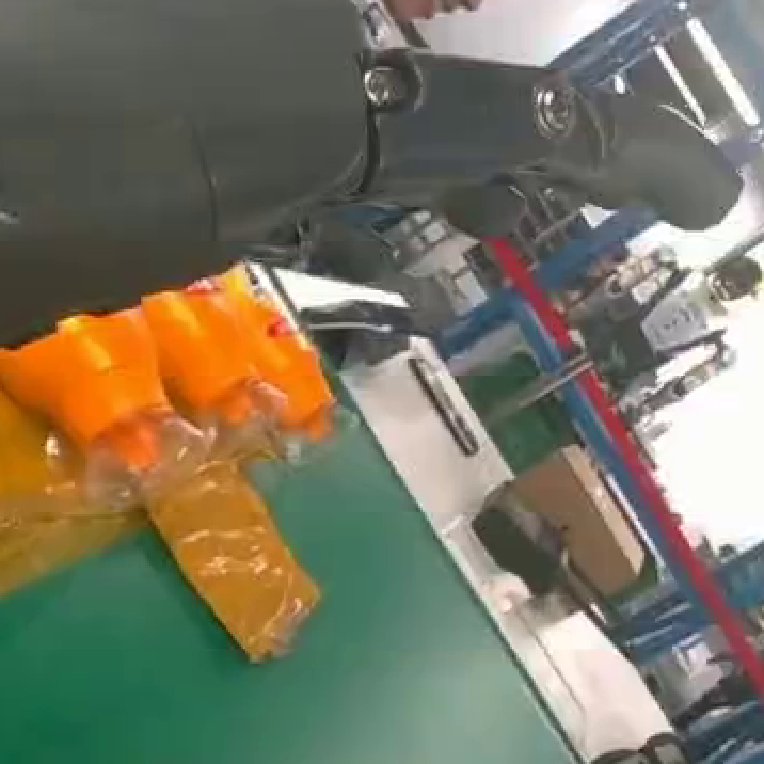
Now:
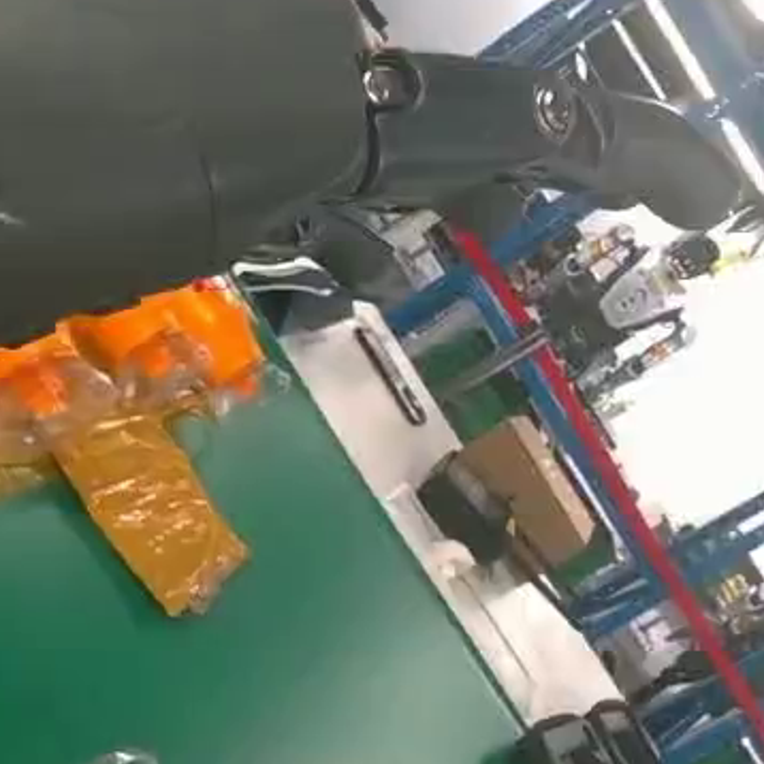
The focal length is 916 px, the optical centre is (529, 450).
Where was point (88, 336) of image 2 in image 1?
[176, 389]
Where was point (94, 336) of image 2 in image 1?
[181, 387]
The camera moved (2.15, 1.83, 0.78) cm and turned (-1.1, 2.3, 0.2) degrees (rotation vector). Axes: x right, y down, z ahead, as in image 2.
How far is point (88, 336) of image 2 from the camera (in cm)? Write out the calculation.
In image 1: (176, 389)
Lens distortion: small
With the camera's turn undone = (176, 389) rotated by (1.1, -2.3, -0.2) degrees = (132, 371)
Parallax in x = 132 - 88 = 44 px
Pixels from centre = 132 - 529 = -397 px
Depth = (focal length · move right - pixels from centre · move ahead) / parallax = (916 · 2.15 - (-397) · 0.78) / 44 = (1969.4 - (-309.66)) / 44 = 2279.06 / 44 = 51.8 cm
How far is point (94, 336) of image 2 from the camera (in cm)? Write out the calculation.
In image 1: (181, 387)
Lens distortion: small
With the camera's turn undone = (181, 387) rotated by (1.1, -2.3, -0.2) degrees = (137, 369)
Parallax in x = 137 - 94 = 43 px
Pixels from centre = 137 - 529 = -392 px
Depth = (focal length · move right - pixels from centre · move ahead) / parallax = (916 · 2.15 - (-392) · 0.78) / 43 = (1969.4 - (-305.76)) / 43 = 2275.16 / 43 = 52.9 cm
